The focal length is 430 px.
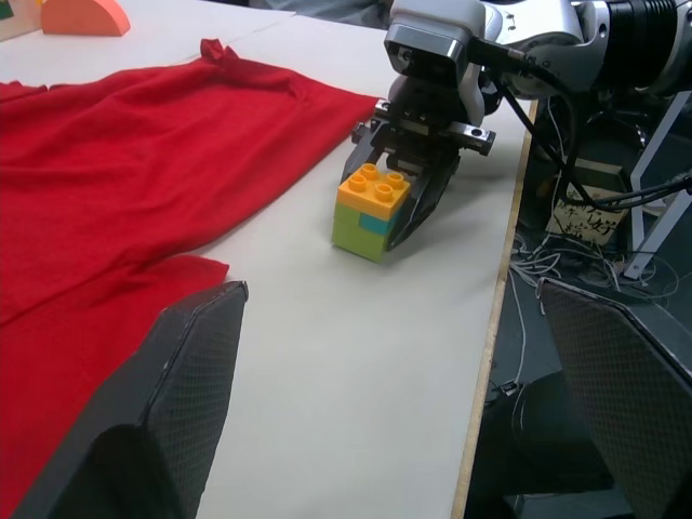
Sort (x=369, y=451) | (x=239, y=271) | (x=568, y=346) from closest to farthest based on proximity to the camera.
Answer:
(x=568, y=346) → (x=369, y=451) → (x=239, y=271)

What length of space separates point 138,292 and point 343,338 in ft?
0.344

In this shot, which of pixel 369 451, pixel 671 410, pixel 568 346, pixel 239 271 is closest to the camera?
pixel 671 410

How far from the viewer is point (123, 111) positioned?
0.331m

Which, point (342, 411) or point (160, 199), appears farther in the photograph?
point (160, 199)

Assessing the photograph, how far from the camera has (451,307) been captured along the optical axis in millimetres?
225

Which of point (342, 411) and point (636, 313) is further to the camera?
point (342, 411)

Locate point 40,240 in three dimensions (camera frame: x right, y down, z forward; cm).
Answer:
(-17.1, -1.0, 23.7)

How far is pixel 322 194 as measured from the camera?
299 mm

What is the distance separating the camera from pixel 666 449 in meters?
0.060

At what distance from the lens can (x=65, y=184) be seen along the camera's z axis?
0.912 ft

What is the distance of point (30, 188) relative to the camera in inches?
10.76

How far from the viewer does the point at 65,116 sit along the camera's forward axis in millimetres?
320

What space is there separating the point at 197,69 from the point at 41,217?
21.0 cm

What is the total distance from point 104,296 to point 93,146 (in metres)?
0.162

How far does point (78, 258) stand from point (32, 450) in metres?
0.107

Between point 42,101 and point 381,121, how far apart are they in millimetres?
248

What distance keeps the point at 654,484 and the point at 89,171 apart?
0.324m

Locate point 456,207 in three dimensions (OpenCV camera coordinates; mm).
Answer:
(81, -36, 297)

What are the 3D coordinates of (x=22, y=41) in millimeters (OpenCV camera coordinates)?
(-365, -246, 477)

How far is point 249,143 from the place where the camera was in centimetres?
34.0

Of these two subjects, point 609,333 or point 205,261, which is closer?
point 609,333

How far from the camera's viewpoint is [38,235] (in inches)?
9.50
